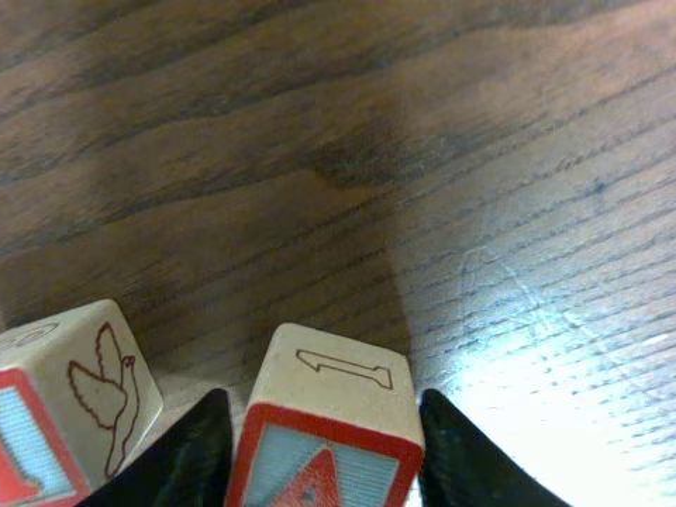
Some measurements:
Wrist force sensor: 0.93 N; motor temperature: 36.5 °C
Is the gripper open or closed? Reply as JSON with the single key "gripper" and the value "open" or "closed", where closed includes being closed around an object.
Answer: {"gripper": "closed"}
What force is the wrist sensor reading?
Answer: The wrist force sensor reads 0.93 N.
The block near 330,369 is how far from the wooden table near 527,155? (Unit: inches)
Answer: approximately 2.2 in
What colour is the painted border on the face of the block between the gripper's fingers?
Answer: Red
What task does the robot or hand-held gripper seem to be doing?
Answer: It seems to be picking up or placing a toy block on a wooden surface.
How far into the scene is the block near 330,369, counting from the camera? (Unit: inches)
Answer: approximately 3.5 in
